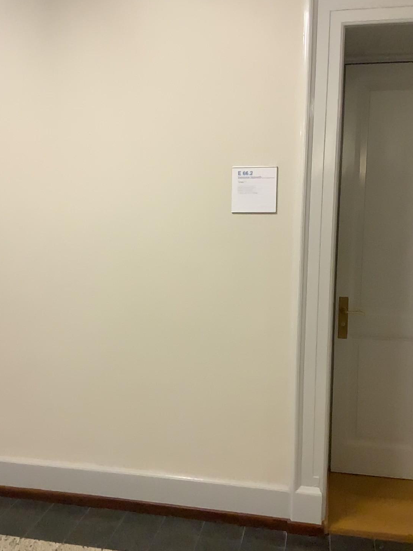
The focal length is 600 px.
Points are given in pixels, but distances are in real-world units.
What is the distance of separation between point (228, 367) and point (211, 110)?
1235 mm

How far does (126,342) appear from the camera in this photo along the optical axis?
3049 mm

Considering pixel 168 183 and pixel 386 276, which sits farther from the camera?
pixel 386 276

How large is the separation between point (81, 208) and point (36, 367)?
2.87 feet

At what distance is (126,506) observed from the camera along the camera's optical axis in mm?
3083

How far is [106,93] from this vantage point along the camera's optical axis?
9.59ft

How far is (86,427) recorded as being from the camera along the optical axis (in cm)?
314

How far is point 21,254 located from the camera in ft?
10.2

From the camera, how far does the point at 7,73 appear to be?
3011 millimetres

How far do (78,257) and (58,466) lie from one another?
112 cm

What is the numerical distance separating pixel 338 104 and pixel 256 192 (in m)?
0.54

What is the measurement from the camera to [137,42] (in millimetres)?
2861

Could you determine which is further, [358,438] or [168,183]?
[358,438]

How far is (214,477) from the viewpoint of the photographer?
302 cm

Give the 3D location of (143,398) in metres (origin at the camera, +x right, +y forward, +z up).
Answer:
(-0.32, 3.07, -0.63)

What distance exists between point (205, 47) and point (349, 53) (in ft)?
2.56

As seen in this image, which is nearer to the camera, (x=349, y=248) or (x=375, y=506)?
(x=375, y=506)

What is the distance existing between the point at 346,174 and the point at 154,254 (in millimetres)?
1190

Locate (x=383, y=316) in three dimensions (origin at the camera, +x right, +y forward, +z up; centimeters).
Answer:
(99, 339, -23)

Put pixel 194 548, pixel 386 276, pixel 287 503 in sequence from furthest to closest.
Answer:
pixel 386 276 → pixel 287 503 → pixel 194 548

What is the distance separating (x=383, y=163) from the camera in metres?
3.29

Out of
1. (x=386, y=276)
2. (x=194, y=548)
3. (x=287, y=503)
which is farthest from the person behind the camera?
(x=386, y=276)

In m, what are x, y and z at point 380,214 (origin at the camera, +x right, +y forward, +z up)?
(0.96, 3.33, 0.33)
